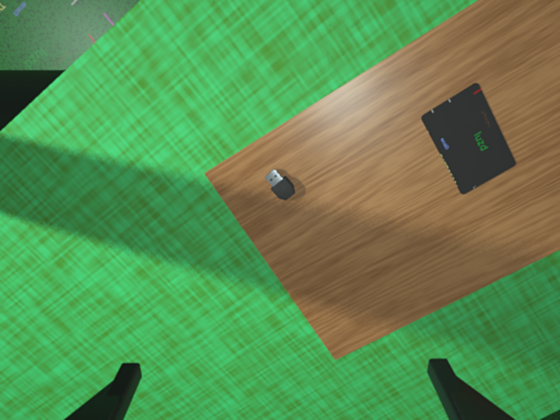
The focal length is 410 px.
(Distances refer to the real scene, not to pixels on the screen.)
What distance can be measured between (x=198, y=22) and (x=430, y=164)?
9.29 inches

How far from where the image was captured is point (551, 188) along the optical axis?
0.375 meters

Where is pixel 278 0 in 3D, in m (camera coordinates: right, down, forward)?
(-0.001, -0.169, 0.328)

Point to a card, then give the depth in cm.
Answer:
(468,138), 36.0 cm

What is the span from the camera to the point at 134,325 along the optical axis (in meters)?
0.431

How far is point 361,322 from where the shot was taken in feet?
1.394

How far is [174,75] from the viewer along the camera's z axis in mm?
348

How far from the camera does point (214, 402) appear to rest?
1.521 feet

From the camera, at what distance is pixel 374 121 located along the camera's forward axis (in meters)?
0.357

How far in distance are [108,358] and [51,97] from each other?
0.908ft

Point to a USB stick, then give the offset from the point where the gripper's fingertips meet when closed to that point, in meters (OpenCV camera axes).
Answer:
(280, 185), offset (-0.001, -0.081, 0.219)

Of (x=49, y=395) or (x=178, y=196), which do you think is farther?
(x=49, y=395)

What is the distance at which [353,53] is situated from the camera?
340mm

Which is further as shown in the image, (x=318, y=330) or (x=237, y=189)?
(x=318, y=330)

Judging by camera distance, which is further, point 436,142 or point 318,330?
point 318,330

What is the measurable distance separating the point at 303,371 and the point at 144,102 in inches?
12.66

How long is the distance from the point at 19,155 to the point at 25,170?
0.047ft

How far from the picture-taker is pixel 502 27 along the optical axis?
33.1 cm

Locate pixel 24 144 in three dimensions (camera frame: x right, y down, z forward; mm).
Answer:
(-233, -59, 369)
